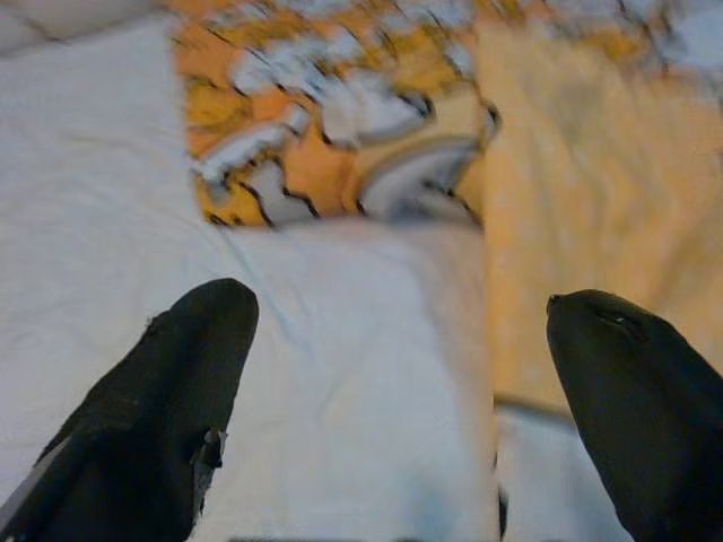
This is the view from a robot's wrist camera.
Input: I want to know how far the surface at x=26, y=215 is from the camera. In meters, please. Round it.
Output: About 0.48 meters.
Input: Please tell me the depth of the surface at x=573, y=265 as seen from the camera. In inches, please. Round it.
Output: About 11 inches.
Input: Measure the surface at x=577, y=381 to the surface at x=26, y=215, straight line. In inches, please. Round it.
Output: About 22 inches.
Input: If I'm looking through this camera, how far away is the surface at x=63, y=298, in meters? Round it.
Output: About 0.38 meters.
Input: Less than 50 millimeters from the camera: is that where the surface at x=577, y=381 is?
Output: No.
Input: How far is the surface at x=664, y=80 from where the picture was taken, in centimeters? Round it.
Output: About 48 centimeters.
